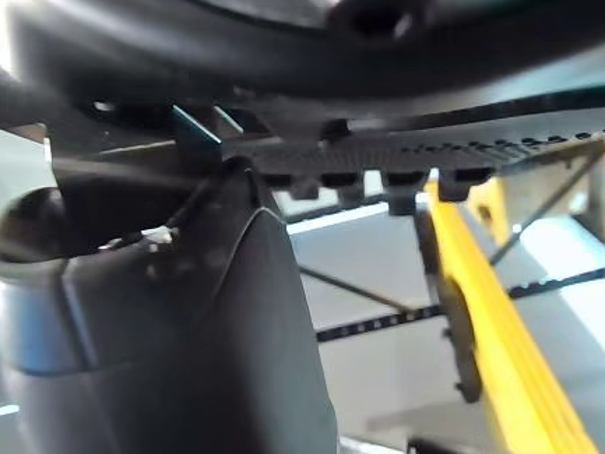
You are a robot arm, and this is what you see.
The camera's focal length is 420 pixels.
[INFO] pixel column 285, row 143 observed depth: 8.4 centimetres.
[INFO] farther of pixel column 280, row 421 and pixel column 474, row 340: Pixel column 474, row 340.
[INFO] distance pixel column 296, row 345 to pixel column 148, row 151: 4.2 centimetres.
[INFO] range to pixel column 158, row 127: 7.3 centimetres.
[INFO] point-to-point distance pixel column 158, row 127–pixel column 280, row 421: 5.3 centimetres.
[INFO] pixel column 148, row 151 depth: 7.1 centimetres.
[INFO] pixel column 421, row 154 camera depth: 8.4 centimetres.
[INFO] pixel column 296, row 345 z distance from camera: 7.8 centimetres.
